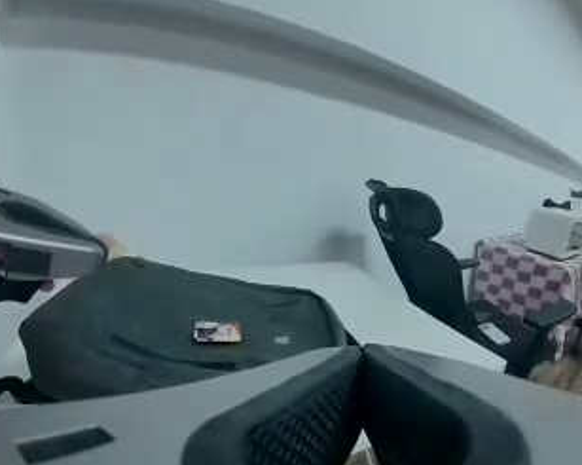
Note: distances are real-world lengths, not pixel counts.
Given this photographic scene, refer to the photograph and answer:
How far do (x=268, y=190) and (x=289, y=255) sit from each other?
0.840 feet

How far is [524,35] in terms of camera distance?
1.113 meters

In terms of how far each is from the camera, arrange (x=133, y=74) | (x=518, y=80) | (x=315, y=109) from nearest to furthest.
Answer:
(x=133, y=74) < (x=315, y=109) < (x=518, y=80)

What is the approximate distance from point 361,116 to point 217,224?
67.5 centimetres

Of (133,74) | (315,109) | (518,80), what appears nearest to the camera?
(133,74)

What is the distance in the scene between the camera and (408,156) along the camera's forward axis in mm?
1184

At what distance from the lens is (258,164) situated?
96.3 centimetres

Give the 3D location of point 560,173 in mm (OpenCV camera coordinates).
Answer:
(2569, -536, 1940)

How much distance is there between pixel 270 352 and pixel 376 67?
1.029m

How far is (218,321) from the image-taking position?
1.518 feet

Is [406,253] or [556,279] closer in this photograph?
[406,253]

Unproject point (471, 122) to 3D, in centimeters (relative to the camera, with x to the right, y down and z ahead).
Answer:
(97.4, -61.1, 129.2)

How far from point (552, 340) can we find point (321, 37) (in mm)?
1631

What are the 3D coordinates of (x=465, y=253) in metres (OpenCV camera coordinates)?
(1.043, 0.147, 1.520)

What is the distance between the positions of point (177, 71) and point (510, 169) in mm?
2008

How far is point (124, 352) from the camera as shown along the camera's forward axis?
348 mm

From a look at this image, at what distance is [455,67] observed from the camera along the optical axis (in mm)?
986

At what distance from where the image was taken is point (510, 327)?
3.376 ft

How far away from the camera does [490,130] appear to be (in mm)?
1368

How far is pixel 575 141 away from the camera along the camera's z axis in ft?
5.516

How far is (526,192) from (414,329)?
1986mm

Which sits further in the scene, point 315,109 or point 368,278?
point 315,109

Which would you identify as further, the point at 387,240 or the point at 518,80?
the point at 518,80
